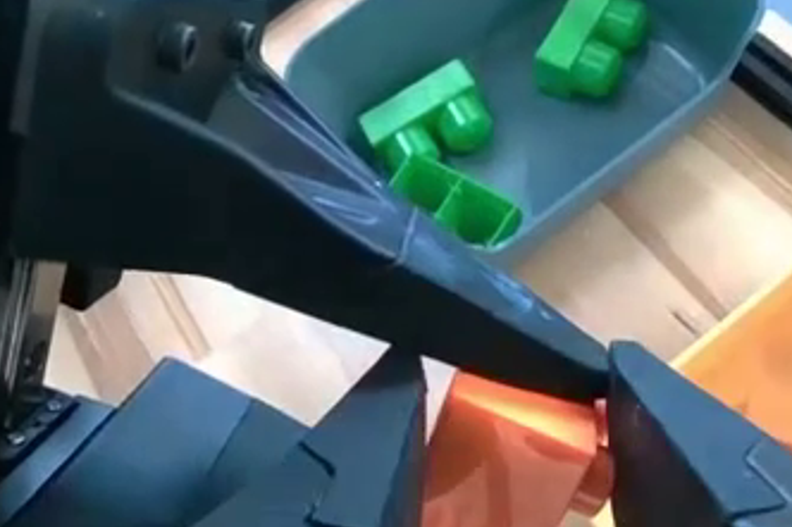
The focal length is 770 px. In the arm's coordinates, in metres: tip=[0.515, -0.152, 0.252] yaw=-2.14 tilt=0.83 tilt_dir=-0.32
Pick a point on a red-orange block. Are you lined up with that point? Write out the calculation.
Red-orange block: at (497, 490)
Spot straight below the gripper: (506, 379)
Offset right in the picture ≈ -0.001 m
Offset up in the picture ≈ -0.016 m
Picture right, in the arm's axes = (cos(yaw), sin(yaw)) = (cos(-2.14), sin(-2.14)) = (-0.539, -0.842)
Picture up, in the arm's axes = (-sin(yaw), cos(yaw)) = (0.842, -0.539)
Move = offset right * picture right + offset up * picture up = -0.001 * (-0.539, -0.842) + (-0.016) * (0.842, -0.539) = (-0.013, 0.009) m
Goal = tip + move = (0.515, -0.152) + (-0.013, 0.009) = (0.502, -0.143) m
Distance to move = sqrt((-0.013)^2 + 0.009^2) = 0.016 m
Lined up (within 0.02 m)? 0.016 < 0.02, so yes
